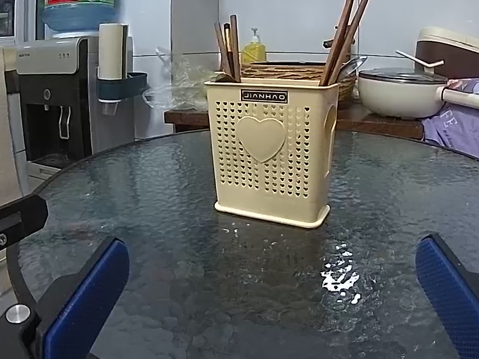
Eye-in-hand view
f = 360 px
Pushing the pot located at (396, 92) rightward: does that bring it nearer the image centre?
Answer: No
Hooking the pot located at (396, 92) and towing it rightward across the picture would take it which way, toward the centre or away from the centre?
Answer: Away from the centre
